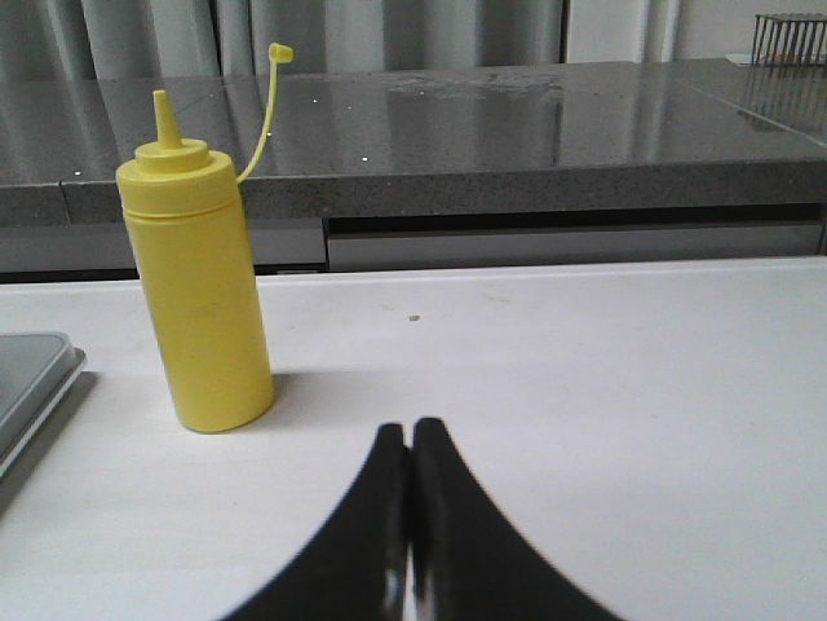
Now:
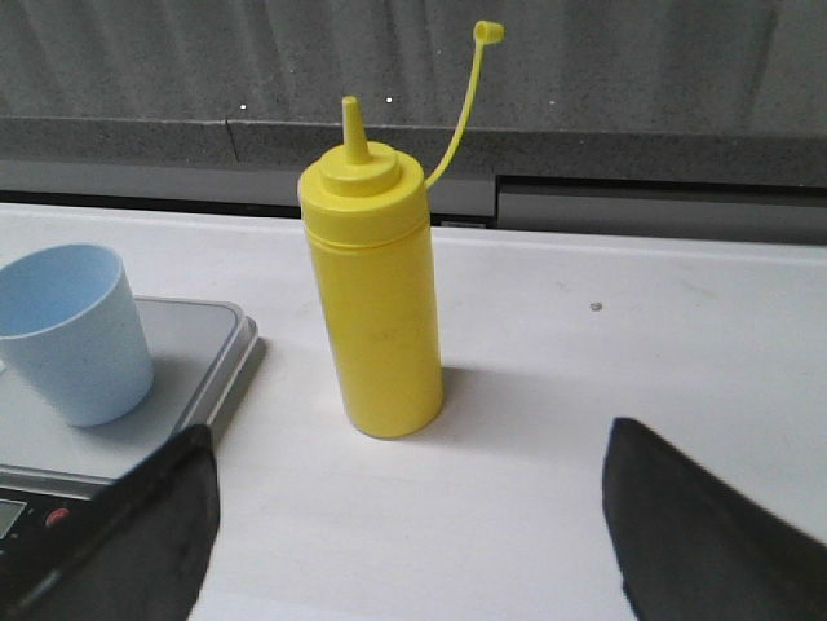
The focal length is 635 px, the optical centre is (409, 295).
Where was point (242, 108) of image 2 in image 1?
[76, 174]
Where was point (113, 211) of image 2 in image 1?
out of view
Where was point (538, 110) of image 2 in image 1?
[352, 165]
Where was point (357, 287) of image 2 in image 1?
[174, 259]
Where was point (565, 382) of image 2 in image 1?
[387, 372]
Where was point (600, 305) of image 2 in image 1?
[417, 317]
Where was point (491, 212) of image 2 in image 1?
[323, 259]
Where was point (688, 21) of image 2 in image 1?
[475, 112]
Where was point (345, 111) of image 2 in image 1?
[157, 106]
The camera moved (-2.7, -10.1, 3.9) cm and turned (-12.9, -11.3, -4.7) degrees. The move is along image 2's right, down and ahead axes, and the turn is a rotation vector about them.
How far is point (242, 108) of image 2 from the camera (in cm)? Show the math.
Same point in image 1: (76, 174)
Lens distortion: small
With the camera's turn undone = (76, 174) rotated by (12.9, 11.3, 4.7) degrees = (221, 10)
Shift in y = 10 − 108 = -98 px
Pixels from centre = 10 − 295 = -285 px
Depth = (focal length × move down − pixels from centre × move ahead) ÷ shift = (635 × (-10.1) − (-285) × 3.9) ÷ (-98) = (-6413.5 − (-1111.5)) ÷ (-98) = -5302 ÷ (-98) = 54.1 cm
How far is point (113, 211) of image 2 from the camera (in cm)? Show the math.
Same point in image 1: out of view, so can't triangulate
Depth ≈ 62.3 cm
